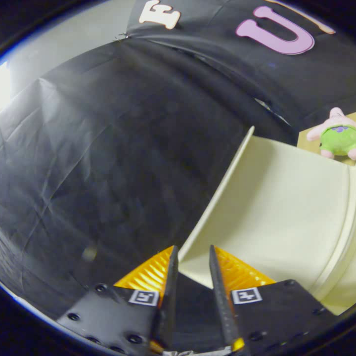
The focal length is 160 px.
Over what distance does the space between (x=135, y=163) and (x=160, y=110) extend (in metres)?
0.24

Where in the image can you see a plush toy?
(340, 136)

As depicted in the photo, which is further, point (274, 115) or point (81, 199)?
point (274, 115)

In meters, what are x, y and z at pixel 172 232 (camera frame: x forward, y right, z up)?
(0.461, -0.018, -0.185)

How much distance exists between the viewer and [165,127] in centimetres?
54.0

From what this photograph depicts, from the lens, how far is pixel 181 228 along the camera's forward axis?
470mm

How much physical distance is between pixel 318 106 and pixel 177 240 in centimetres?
91.7

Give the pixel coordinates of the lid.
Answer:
(270, 208)

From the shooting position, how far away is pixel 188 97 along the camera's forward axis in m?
0.58

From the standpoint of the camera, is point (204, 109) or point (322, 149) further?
point (204, 109)

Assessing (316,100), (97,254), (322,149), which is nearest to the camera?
(322,149)

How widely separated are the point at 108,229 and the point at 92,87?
2.134 feet

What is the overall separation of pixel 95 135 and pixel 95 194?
0.23m

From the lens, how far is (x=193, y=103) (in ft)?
1.91

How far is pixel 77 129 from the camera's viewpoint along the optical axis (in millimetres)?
479

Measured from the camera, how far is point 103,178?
0.46m

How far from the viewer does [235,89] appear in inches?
25.61

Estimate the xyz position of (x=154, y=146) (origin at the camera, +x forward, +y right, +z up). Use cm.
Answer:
(51.8, -7.9, 11.7)

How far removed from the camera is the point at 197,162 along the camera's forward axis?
1.765ft
